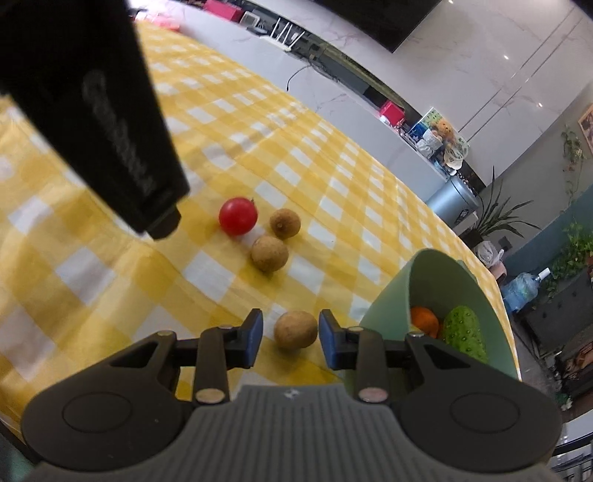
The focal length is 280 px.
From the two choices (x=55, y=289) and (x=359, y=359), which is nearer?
(x=359, y=359)

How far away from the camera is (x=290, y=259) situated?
22.6cm

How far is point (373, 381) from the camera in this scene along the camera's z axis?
6.1 cm

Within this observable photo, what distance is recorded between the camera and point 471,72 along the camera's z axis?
4.143 ft

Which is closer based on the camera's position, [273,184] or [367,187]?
[273,184]

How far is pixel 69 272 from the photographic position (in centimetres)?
11.8

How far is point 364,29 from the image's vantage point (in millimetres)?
1254

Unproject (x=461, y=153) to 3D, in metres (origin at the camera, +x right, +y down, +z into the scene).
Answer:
(1.178, -0.670, 1.596)

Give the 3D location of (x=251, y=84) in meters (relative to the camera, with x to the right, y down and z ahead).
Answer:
(-0.071, -0.288, 0.421)

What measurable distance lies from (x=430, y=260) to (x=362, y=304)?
0.074 meters

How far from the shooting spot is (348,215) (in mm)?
323

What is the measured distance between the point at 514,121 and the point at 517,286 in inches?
54.80

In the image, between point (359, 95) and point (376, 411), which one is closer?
point (376, 411)

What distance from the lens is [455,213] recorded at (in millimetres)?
1444

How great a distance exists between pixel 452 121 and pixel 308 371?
1.992 meters

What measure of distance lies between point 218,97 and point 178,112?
0.298 ft

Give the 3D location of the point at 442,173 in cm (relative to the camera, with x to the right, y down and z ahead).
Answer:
(100.3, -51.1, 161.7)

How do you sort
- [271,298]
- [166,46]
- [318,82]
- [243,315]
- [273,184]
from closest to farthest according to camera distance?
[243,315], [271,298], [273,184], [166,46], [318,82]

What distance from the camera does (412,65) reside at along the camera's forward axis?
1375mm

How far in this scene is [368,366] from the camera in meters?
0.070

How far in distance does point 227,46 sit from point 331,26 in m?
0.685

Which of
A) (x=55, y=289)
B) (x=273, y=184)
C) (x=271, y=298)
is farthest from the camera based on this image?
(x=273, y=184)

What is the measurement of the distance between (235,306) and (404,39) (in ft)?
5.978
